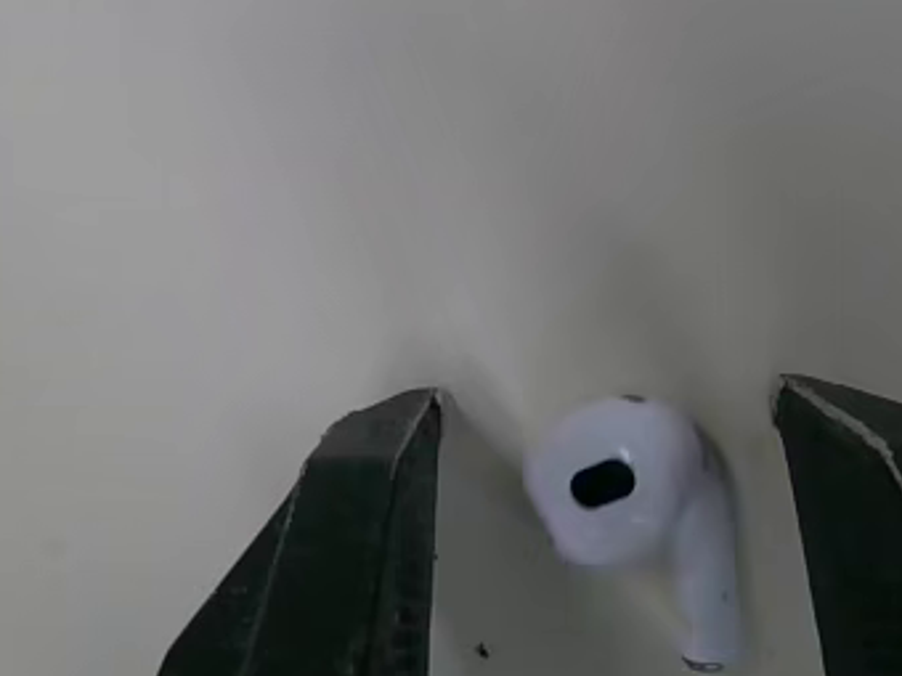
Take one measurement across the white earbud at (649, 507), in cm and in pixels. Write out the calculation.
Physical size ~ 2.3 cm
Endpoints: (556, 426), (736, 583)
Size in pixels = sqrt((736 - 556)**2 + (583 - 426)**2) = 239 px
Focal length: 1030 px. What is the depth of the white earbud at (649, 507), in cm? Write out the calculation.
Distance = focal length * physical size / size in pixels = 1030 * 2.3 / 239 = 9.9 cm
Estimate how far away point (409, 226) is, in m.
0.099
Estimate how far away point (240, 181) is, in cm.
9.9
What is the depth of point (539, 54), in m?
0.096
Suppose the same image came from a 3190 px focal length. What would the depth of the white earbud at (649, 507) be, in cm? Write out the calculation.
Distance = focal length * physical size / size in pixels = 3190 * 2.3 / 239 = 30.7 cm
